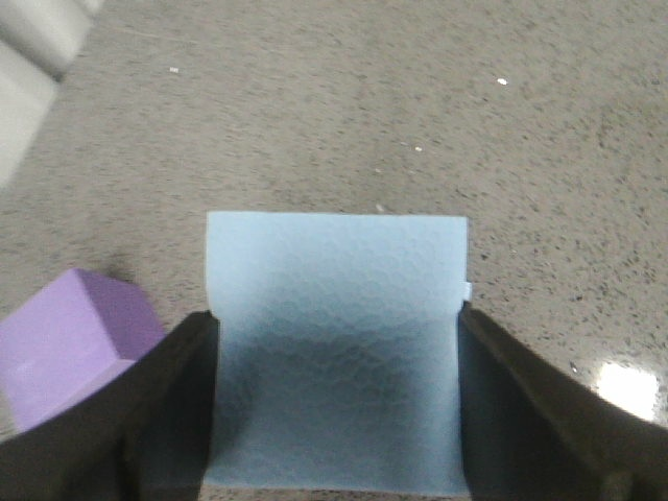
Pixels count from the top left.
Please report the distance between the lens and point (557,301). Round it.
Depth: 10in.

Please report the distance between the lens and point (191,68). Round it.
Depth: 15in.

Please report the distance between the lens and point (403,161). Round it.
Depth: 12in.

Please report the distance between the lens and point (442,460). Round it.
Depth: 4in.

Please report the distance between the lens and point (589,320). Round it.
Depth: 10in.

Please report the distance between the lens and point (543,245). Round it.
Depth: 11in.

